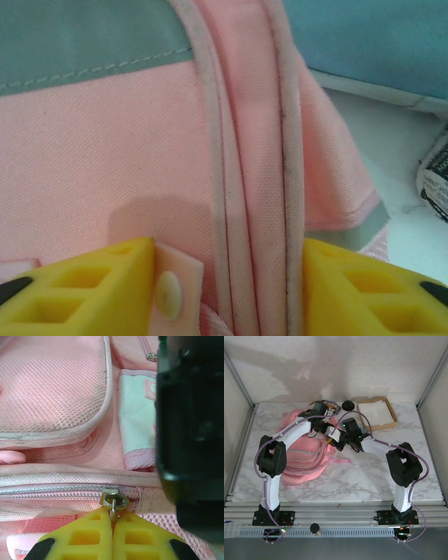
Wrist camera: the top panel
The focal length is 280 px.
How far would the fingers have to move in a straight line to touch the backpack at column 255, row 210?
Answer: 0.024 meters
